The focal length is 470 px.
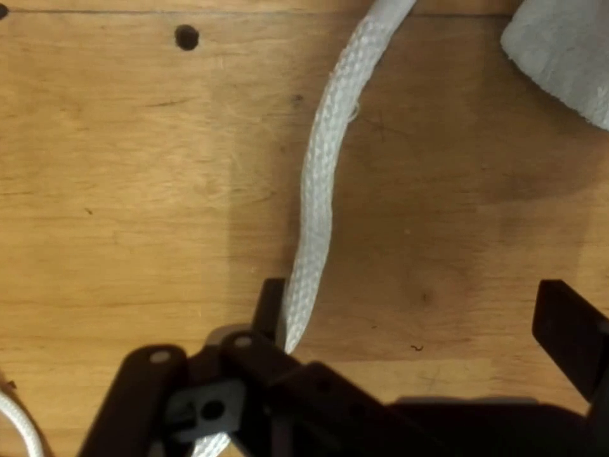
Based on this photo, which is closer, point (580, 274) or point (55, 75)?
point (55, 75)

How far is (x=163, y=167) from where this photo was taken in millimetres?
199

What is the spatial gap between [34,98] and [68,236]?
0.058 meters

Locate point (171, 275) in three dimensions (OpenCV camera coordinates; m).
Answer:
(-0.059, 0.021, 0.211)

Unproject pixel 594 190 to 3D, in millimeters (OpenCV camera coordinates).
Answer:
(127, -17, 199)

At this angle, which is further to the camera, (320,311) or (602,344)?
(320,311)

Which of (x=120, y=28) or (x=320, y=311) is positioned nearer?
(x=120, y=28)

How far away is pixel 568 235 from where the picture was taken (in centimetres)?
20.5

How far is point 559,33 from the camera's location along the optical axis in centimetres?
17.2

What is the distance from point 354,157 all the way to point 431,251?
55 mm

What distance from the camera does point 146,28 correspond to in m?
0.185

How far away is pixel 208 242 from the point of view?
0.680ft

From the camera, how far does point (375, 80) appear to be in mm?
188

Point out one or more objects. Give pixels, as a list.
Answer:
- white rope (318, 203)

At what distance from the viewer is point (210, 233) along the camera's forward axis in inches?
8.12

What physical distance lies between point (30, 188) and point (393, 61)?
0.524ft

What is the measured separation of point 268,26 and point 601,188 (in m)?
0.158

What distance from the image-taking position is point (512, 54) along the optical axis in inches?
7.12
